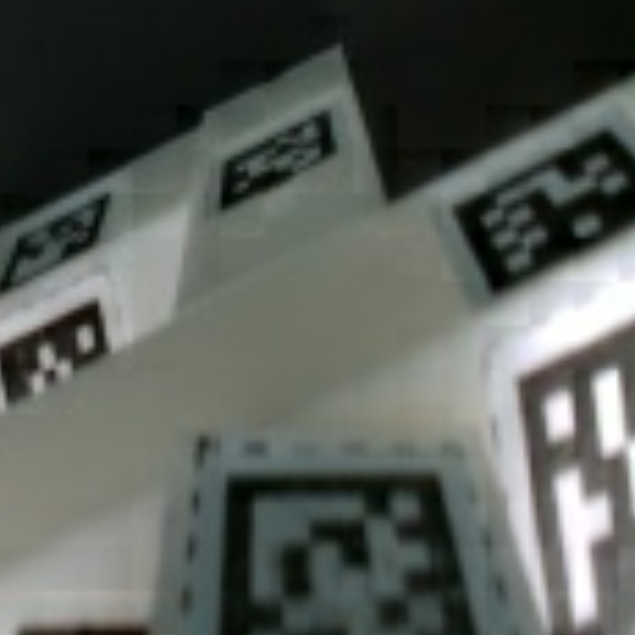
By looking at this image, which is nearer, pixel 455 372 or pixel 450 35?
pixel 455 372

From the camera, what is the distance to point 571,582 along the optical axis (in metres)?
0.09

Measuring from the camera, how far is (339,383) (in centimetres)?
8.9

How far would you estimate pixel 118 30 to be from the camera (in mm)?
177

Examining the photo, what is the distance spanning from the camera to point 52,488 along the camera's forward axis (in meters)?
0.10

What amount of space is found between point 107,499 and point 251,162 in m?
0.07

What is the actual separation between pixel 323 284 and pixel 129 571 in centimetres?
3.0

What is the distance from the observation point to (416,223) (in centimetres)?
10.8

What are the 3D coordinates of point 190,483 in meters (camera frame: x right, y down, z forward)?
(-0.011, 0.008, 0.077)

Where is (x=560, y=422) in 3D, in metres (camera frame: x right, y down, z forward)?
(0.024, 0.006, 0.089)

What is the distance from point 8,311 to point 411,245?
8.5cm

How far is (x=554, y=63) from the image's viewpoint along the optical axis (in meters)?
0.18

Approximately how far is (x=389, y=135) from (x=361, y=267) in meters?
0.08

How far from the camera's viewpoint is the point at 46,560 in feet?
0.29

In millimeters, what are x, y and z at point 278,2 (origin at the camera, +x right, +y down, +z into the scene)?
(-8, -37, 178)

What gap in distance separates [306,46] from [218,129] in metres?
0.02

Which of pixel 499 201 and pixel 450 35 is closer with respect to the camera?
pixel 499 201

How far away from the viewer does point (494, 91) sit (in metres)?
0.18

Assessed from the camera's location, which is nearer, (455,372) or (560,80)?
(455,372)

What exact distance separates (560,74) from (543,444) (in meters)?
0.11

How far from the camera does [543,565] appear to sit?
0.09m
